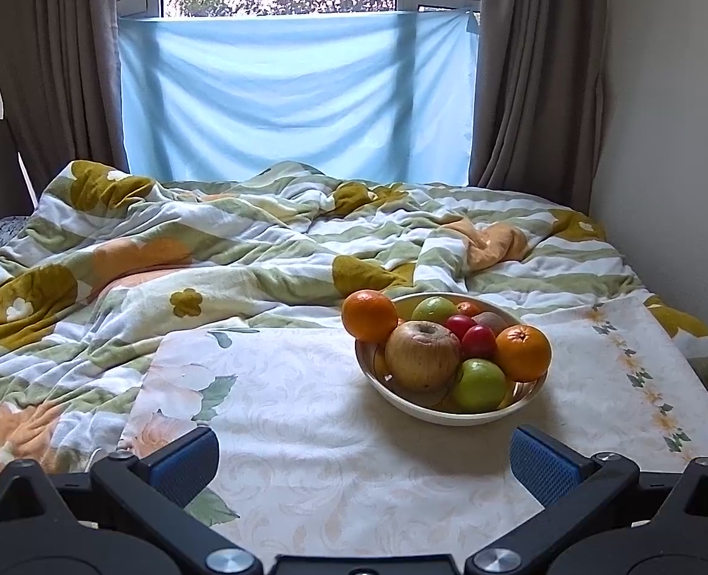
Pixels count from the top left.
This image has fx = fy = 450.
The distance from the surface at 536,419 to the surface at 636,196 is 42 in.
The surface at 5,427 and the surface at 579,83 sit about 70 in from each other.
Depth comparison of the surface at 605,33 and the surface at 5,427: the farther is the surface at 605,33.
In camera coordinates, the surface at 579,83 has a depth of 50 in.
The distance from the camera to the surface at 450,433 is 15 in.
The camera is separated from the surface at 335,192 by 51 in.
